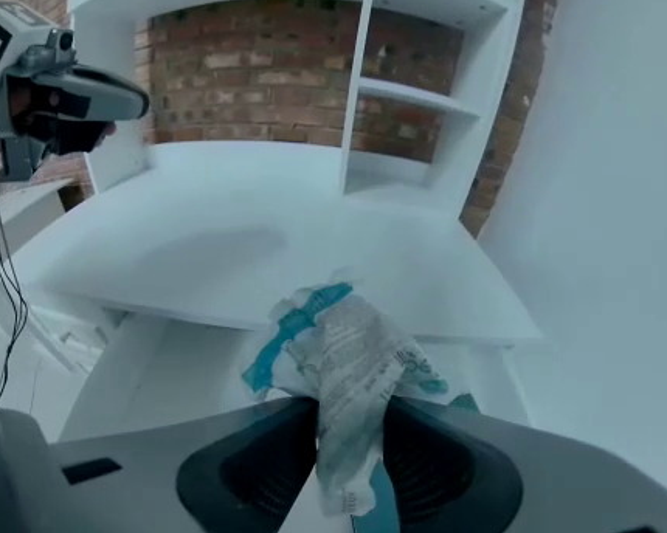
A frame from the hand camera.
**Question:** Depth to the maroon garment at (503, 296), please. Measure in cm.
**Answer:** Not in this picture

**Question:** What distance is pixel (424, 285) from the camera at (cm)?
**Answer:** 32.5 cm

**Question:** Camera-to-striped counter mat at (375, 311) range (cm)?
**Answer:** Can't see any striped counter mat

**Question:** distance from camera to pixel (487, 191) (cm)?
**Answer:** 77.0 cm

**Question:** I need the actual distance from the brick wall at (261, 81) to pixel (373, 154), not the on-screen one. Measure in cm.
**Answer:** 41.7 cm

